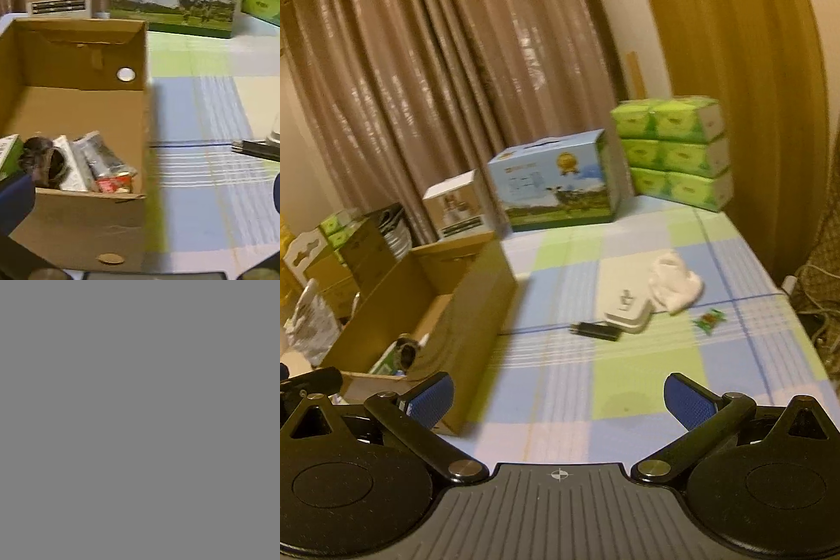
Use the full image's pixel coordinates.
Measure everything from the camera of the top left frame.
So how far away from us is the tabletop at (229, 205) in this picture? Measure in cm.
44.1 cm.
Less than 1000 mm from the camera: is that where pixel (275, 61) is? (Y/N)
Y.
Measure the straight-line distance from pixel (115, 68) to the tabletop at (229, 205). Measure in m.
0.285 m.
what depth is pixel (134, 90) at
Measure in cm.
61.0 cm.
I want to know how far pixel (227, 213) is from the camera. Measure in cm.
43.1 cm.
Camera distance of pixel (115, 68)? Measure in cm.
58.1 cm.
